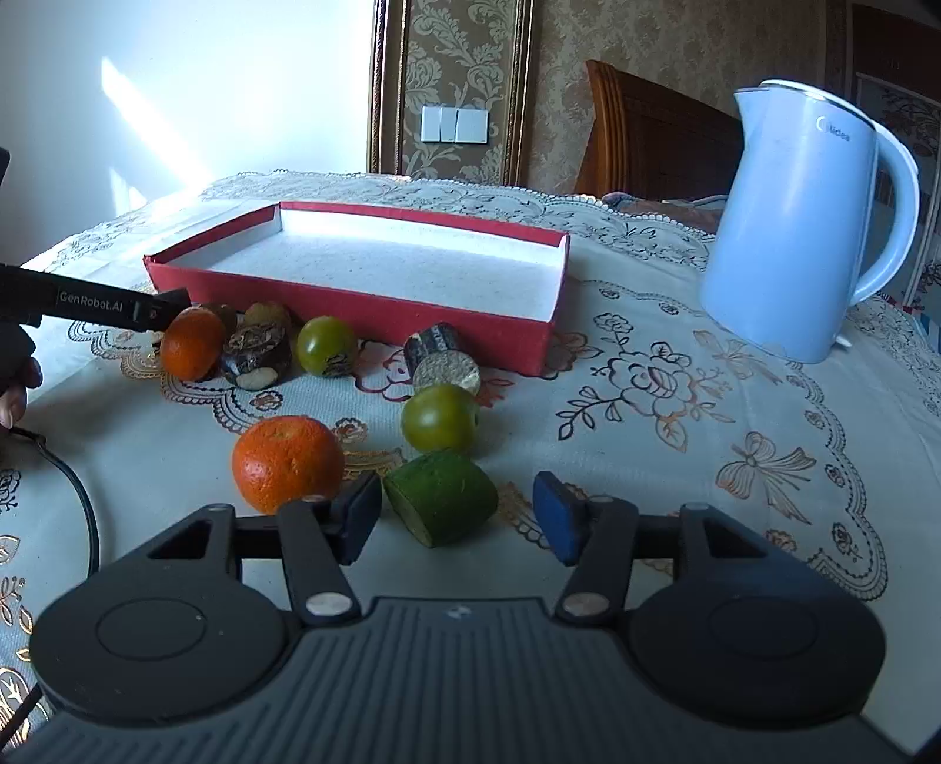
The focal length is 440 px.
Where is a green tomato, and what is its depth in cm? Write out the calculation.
Location: (440, 419)
Edges: (401, 417), (477, 417)
Size in pixels = 477 - 401 = 76 px
Real size ≈ 3.2 cm
Depth = focal length * real size / size in pixels = 440 * 3.2 / 76 = 18.5 cm
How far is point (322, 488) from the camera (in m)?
0.150
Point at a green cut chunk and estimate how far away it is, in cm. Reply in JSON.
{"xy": [440, 497], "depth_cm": 14.0}
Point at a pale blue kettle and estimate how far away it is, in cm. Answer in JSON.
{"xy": [800, 235], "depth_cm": 25.7}
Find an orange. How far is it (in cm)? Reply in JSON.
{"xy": [287, 460], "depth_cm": 14.6}
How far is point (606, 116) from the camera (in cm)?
104.0
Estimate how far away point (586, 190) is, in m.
1.190
